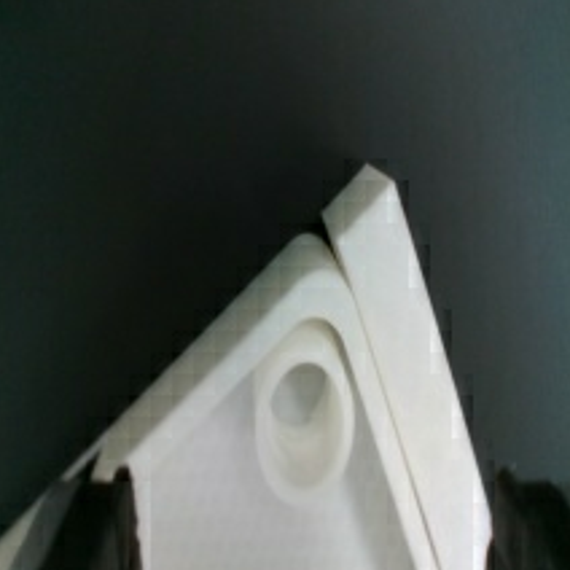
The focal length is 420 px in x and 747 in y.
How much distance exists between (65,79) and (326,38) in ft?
0.295

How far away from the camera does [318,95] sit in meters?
0.154

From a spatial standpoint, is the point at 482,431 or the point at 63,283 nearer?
the point at 63,283

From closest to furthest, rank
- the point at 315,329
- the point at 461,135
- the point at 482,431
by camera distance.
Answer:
1. the point at 315,329
2. the point at 461,135
3. the point at 482,431

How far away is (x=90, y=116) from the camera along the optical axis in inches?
5.80

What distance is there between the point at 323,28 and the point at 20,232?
0.377ft

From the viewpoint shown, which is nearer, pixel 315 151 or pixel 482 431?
pixel 315 151

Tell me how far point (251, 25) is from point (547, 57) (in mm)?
111

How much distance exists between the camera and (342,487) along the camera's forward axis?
17.7cm

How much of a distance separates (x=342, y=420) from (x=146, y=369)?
0.075 meters

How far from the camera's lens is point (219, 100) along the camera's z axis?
151 mm

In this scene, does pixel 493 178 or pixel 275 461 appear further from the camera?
pixel 493 178

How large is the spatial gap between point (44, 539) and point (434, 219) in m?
0.143

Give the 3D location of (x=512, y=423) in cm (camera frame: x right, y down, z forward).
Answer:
(9.8, 3.4, 18.4)

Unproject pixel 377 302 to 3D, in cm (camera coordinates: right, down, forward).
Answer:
(3.1, 0.3, 14.0)

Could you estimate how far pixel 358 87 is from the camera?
0.508 feet

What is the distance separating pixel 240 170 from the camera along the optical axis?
0.155 metres

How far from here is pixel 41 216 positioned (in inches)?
5.93

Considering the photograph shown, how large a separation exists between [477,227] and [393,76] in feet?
0.159

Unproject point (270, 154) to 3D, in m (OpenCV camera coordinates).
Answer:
(-0.005, -0.027, 0.156)

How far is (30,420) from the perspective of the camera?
161mm

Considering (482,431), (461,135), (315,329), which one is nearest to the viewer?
(315,329)

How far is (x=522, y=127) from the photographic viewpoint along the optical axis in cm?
16.4
